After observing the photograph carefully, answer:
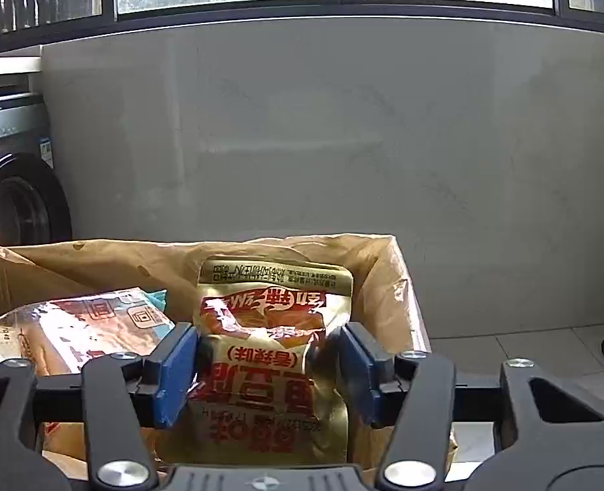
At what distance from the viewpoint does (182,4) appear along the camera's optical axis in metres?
1.351

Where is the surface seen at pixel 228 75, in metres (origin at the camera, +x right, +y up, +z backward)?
(-0.200, 0.471, -1.292)

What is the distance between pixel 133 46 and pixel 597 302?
1719mm

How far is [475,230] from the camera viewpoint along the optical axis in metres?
1.423

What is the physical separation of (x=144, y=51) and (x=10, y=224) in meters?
0.619

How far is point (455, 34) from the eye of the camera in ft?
4.051

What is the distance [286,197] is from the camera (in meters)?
1.407

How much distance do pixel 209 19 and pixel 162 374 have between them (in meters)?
1.412

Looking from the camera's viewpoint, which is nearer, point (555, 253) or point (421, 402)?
point (421, 402)

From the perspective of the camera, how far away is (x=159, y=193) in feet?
4.620

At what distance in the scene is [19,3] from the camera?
1360 mm

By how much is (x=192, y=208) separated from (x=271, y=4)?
25.90 inches

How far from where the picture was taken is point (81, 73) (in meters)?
1.293

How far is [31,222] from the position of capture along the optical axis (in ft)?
3.983

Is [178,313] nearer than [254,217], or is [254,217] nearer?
[178,313]

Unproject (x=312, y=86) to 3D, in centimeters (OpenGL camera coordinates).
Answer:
(3.2, 43.7, -129.8)

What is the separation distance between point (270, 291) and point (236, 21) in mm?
1270

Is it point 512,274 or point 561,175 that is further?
point 512,274

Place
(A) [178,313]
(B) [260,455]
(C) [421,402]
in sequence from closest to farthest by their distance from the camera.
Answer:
(C) [421,402], (B) [260,455], (A) [178,313]

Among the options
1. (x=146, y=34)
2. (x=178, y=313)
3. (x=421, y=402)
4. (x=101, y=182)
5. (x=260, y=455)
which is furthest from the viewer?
(x=101, y=182)

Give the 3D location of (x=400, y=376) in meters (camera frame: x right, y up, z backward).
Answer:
(0.021, -0.028, -0.100)

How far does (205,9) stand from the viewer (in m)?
1.325

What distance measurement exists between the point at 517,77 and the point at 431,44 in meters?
0.279
